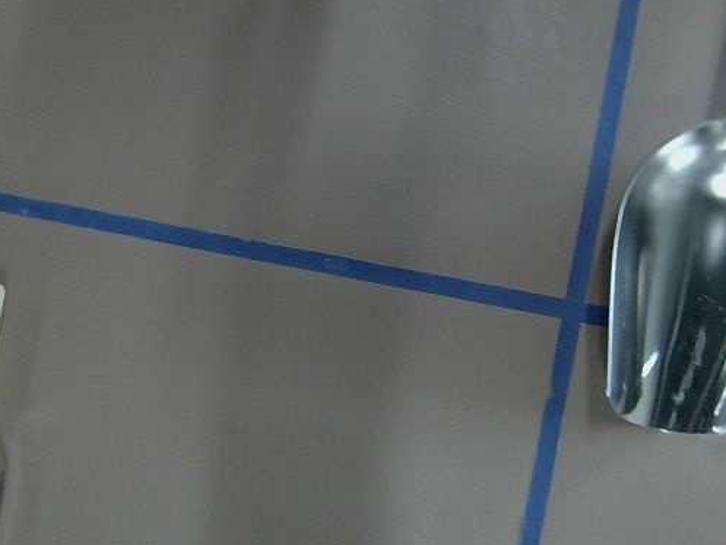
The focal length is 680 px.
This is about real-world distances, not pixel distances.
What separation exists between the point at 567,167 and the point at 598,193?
20mm

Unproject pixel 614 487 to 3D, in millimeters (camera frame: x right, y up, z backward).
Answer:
(124, -106, -325)

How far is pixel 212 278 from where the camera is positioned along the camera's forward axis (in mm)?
351

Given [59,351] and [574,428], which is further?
[59,351]

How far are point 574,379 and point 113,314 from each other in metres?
0.24

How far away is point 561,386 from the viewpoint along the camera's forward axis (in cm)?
33.1

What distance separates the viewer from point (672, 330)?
0.30m

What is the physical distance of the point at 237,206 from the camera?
35.3cm

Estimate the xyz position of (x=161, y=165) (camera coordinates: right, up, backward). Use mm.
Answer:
(-104, 55, -358)

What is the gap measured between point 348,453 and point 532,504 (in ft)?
0.31

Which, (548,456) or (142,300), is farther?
(142,300)

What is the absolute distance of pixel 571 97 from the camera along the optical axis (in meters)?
0.34

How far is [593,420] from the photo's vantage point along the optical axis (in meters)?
0.33

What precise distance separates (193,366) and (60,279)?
8.3cm

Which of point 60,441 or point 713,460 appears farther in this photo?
point 60,441

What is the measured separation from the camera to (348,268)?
0.34 metres

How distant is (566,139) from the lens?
33.9 centimetres

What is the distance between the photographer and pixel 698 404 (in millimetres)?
301

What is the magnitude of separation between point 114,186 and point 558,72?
236 millimetres

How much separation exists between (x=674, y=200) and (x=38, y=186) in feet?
1.04

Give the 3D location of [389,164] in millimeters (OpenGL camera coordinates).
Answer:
(14, 55, -347)
